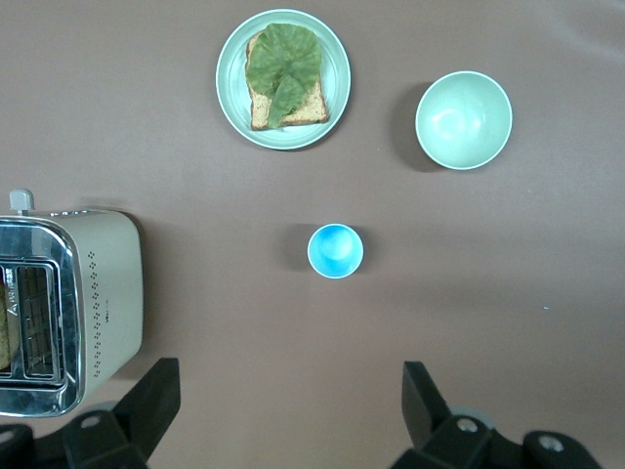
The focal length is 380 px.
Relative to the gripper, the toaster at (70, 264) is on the left.
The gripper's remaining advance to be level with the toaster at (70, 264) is 0.277 meters.
